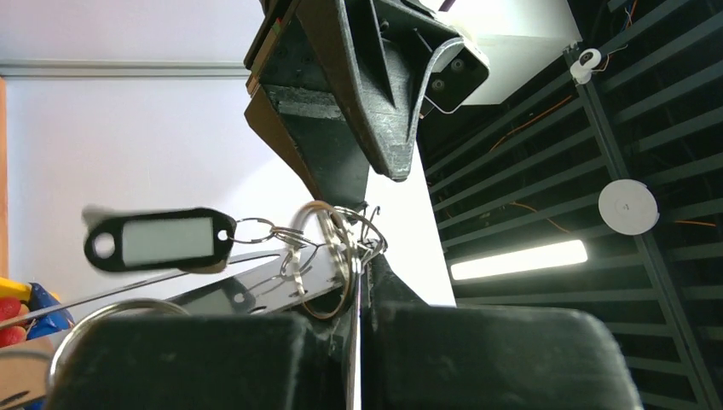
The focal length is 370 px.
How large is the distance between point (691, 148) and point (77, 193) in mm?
2191

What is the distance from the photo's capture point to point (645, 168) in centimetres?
170.1

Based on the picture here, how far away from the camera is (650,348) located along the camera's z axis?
5.801 feet

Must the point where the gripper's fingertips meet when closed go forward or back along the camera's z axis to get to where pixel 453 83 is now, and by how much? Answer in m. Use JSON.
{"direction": "forward", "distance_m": 0.096}

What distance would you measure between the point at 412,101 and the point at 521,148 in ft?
7.652

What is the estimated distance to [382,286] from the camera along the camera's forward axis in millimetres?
92

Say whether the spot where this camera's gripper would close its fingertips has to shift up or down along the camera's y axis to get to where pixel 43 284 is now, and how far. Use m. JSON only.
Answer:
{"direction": "down", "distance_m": 0.138}

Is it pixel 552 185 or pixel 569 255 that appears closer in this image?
pixel 569 255

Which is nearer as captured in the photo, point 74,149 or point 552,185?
point 74,149

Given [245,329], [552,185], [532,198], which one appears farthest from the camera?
[532,198]

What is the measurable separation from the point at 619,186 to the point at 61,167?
2.022 m

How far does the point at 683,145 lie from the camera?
1.582 metres

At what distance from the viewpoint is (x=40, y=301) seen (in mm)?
584

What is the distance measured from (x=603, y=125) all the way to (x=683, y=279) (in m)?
0.777

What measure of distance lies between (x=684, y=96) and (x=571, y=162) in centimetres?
55.5

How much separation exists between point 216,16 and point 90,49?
276 millimetres

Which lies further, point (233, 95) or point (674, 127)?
point (674, 127)

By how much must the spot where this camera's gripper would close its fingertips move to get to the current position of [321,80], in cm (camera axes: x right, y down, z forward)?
(-1.2, -7.8, 3.0)

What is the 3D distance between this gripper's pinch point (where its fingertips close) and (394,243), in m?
0.830

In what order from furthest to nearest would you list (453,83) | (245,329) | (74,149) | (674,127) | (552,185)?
1. (552,185)
2. (674,127)
3. (74,149)
4. (453,83)
5. (245,329)

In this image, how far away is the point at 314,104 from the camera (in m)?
0.176

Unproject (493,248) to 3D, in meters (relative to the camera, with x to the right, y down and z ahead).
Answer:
(0.925, 0.308, 2.494)

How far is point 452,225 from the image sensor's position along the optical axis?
2741 millimetres

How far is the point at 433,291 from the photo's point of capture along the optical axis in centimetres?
96.8

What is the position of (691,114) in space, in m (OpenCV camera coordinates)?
(1.423, -0.379, 1.547)

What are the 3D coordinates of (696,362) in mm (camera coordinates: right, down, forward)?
(1481, 696, 1587)

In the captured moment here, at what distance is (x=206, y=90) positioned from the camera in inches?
35.38
